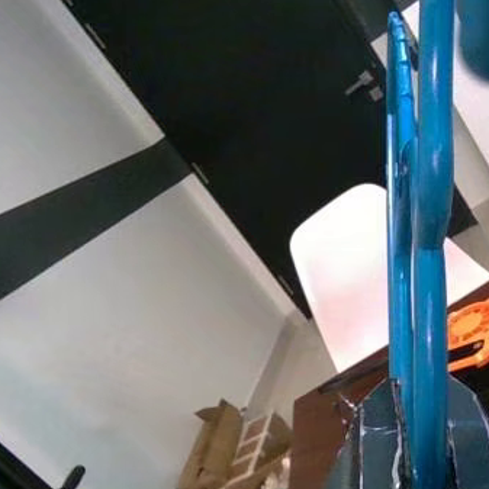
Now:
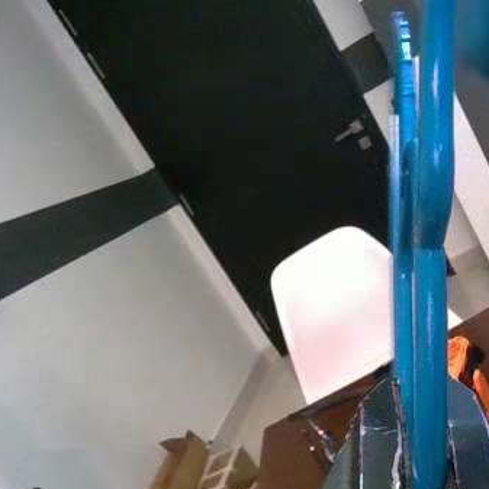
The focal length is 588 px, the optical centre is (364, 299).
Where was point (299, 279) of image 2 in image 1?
[319, 241]
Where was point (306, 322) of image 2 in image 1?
[330, 286]
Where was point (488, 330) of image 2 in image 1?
out of view
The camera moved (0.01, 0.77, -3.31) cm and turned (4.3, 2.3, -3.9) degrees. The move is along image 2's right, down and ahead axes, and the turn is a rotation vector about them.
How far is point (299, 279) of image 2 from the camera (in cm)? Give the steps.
In image 1: (319, 241)
Lens distortion: small
With the camera's turn undone = (319, 241) rotated by (-4.3, -2.3, 3.9) degrees = (298, 281)
Parallax in y = 281 - 279 = 2 px, too small to triangulate
Depth ~ 124.2 cm
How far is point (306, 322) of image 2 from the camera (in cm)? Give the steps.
In image 1: (330, 286)
Lens distortion: small
With the camera's turn undone = (330, 286) rotated by (-4.3, -2.3, 3.9) degrees = (306, 327)
Parallax in y = 327 - 322 = 5 px, too small to triangulate
Depth ~ 123.6 cm
